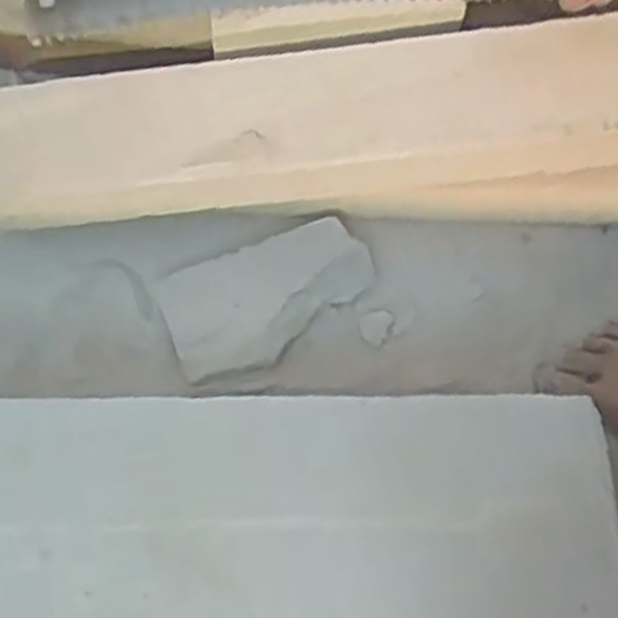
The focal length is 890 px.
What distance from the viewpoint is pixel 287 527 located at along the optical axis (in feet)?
1.788

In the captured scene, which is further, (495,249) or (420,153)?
(495,249)

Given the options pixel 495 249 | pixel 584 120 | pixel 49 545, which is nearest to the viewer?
pixel 49 545

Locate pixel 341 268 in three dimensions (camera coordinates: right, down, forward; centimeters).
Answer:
(2.5, -3.2, 70.1)

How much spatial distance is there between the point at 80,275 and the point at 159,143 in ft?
0.493

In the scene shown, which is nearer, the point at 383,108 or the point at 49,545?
the point at 49,545

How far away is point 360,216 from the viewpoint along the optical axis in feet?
2.372

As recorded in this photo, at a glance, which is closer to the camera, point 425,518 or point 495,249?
point 425,518

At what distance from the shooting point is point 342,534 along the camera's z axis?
545 mm

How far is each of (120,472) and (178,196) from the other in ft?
0.727

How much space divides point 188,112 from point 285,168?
0.084 m

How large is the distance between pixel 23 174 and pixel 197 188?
0.431ft

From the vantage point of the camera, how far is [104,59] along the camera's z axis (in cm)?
78.7

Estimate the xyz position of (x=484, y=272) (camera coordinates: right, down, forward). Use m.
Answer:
(0.141, -0.029, 0.727)

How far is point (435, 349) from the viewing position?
70.2cm

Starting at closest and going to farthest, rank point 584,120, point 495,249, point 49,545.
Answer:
point 49,545, point 584,120, point 495,249

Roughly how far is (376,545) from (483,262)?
279mm

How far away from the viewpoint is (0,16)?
76.9 centimetres

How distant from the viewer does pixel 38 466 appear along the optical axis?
54.9cm

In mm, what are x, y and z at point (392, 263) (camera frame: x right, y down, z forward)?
(67, -37, 719)

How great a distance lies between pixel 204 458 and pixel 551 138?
13.22 inches

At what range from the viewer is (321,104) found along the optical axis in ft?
2.158

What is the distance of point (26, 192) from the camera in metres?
0.653
